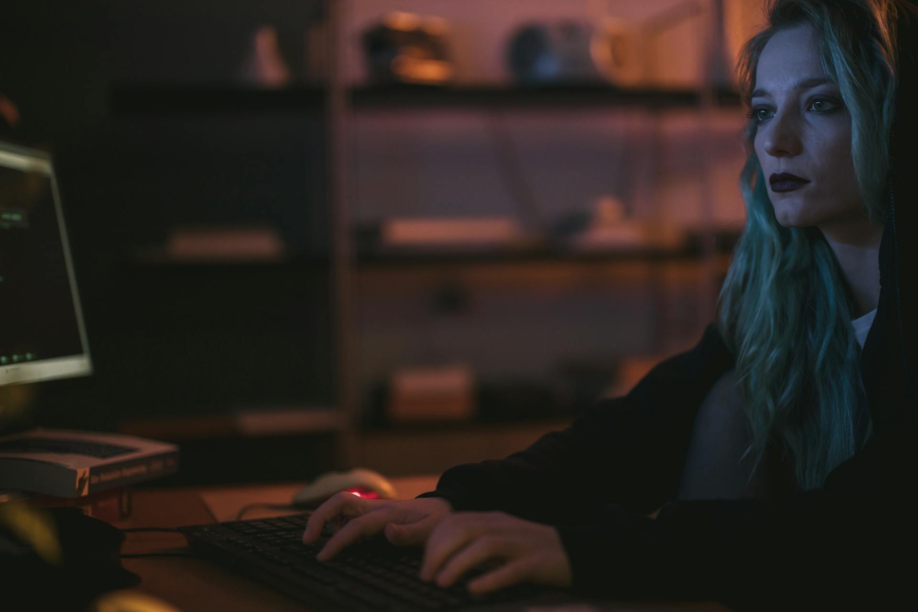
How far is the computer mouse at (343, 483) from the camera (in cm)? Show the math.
Edge pixels: (291, 500), (395, 491)
Physical size ≈ 13.9 cm
Apparent size = √((395 - 291)² + (500 - 491)²) = 104 px
Focal length ≈ 870 px
Depth = focal length · physical size / apparent size = 870 · 13.9 / 104 = 116.3 cm
